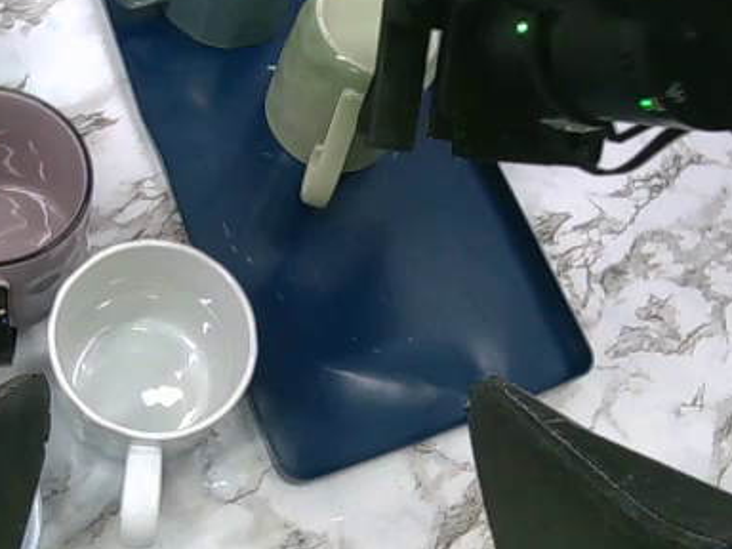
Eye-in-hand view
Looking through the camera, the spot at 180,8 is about 18.1in away.
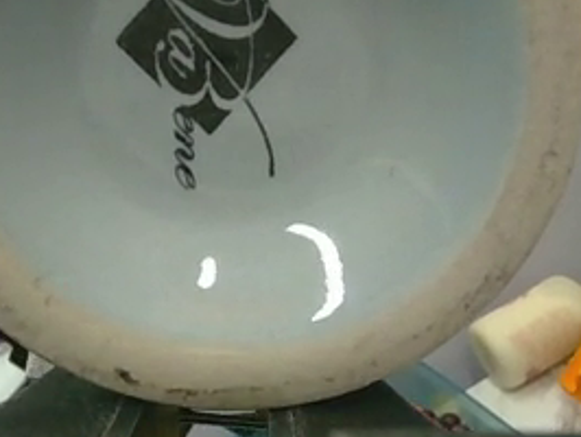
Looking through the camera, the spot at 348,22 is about 3.3in away.
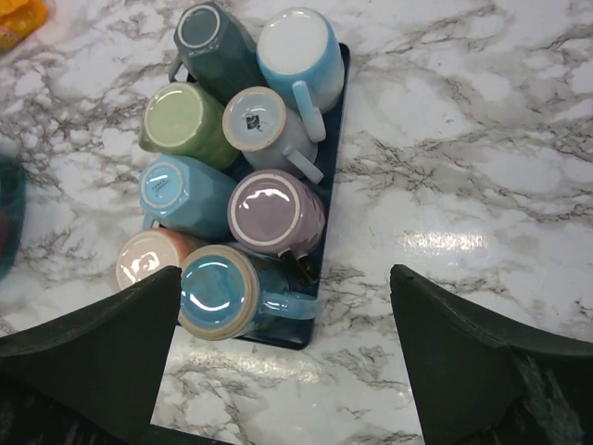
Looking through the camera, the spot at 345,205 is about 16.5in away.
